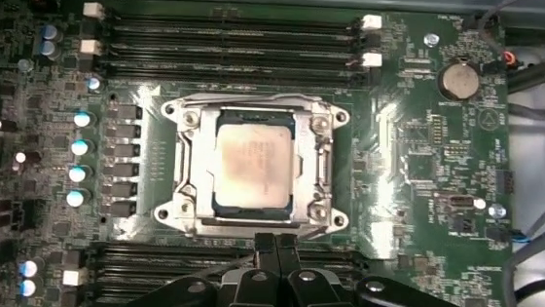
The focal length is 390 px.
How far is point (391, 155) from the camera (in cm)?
21.2
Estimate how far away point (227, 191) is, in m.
0.20
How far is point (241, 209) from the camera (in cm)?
20.4
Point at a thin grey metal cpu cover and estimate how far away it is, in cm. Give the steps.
Location: (315, 157)
Edges: (176, 165), (331, 166)
Span in pixels = sqrt((331 - 176)^2 + (166 - 165)^2) = 155 px
Real span: about 8.3 cm
Depth = focal length * real span / span in pixels = 390 * 8.3 / 155 = 20.9 cm
